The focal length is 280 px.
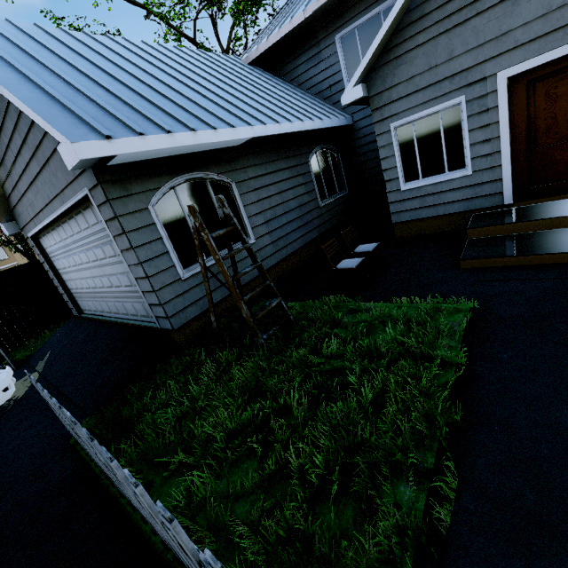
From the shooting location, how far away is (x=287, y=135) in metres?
7.07

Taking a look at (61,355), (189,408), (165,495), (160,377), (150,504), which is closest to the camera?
(150,504)

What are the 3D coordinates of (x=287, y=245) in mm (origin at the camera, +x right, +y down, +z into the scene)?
(79, -984, 7238)

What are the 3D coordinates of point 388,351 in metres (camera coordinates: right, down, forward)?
(1.23, 0.79, 3.35)

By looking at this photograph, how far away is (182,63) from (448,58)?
19.9ft

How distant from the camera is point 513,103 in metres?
4.86

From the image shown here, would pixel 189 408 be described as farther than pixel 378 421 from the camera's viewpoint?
Yes

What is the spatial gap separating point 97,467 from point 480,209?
7570mm

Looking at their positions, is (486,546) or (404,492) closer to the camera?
(486,546)

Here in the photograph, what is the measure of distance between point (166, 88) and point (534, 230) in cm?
724

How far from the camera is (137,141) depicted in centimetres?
401

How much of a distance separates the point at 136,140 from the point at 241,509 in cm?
455

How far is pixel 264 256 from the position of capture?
6570 millimetres

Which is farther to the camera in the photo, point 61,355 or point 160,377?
point 61,355

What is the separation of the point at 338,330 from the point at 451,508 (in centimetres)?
243

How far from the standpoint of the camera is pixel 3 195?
7.34 metres

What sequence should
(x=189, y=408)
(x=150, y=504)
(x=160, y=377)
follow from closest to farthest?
(x=150, y=504) → (x=189, y=408) → (x=160, y=377)

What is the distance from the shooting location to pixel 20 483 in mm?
3412

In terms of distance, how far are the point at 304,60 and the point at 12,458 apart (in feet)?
38.8

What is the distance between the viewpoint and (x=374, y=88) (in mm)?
5879

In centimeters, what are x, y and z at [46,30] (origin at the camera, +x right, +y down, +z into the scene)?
(-480, -513, 575)

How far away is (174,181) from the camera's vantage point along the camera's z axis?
4938mm

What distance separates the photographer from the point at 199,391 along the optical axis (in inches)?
145
